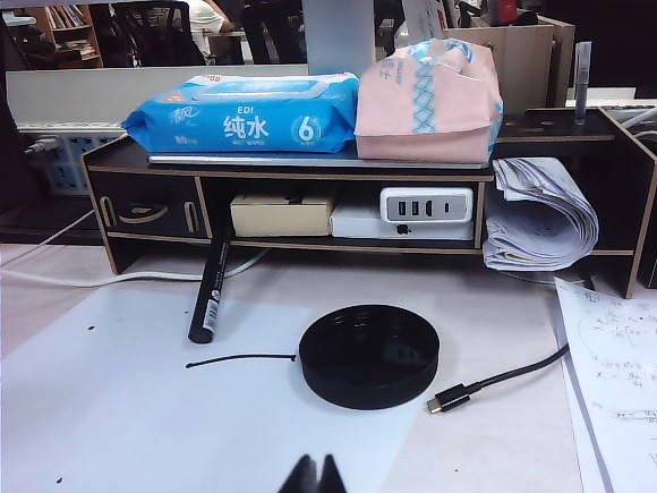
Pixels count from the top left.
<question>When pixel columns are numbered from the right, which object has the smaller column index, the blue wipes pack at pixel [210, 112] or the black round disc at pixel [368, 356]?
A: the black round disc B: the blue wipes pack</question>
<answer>A</answer>
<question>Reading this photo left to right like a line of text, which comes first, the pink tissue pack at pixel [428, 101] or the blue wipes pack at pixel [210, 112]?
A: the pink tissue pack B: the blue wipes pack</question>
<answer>B</answer>
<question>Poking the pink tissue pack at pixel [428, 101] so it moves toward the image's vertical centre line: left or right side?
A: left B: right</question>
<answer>B</answer>
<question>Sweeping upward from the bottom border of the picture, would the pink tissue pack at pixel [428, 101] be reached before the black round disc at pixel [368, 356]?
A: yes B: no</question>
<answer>B</answer>
